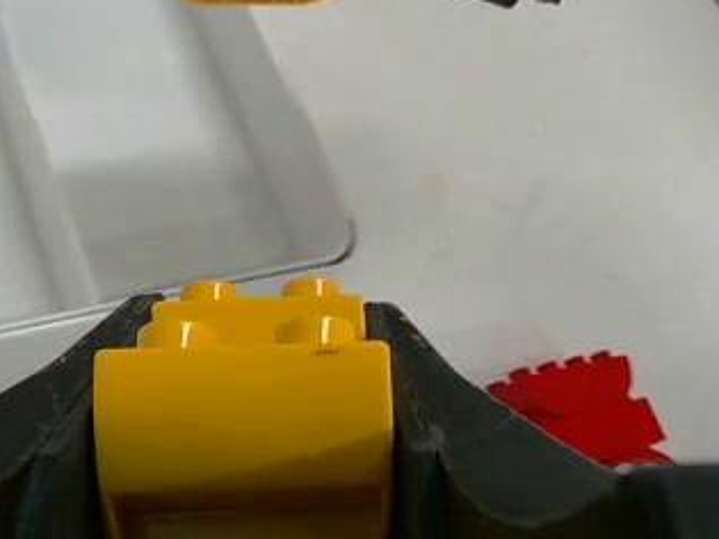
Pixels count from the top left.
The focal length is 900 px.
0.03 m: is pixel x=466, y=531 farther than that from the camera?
Yes
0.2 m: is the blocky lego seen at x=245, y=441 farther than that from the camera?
No
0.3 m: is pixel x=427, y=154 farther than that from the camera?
Yes
